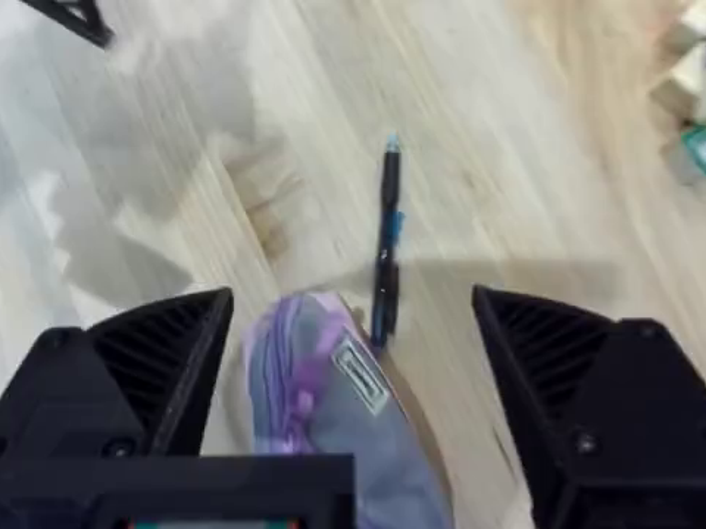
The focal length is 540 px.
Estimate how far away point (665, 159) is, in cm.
34.4
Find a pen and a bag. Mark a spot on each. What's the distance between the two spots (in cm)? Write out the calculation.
Pen: at (387, 241), depth ≈ 35.6 cm
Bag: at (340, 419), depth ≈ 27.9 cm
Gap across the image ≈ 9.9 cm
Depth gap = 35.6 - 27.9 = 7.7 cm
Straight-line distance = √(gap across the image² + depth gap²) = √(9.9² + 7.7²) = 12.5 cm
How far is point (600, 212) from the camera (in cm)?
34.9
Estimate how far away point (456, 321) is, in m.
0.354
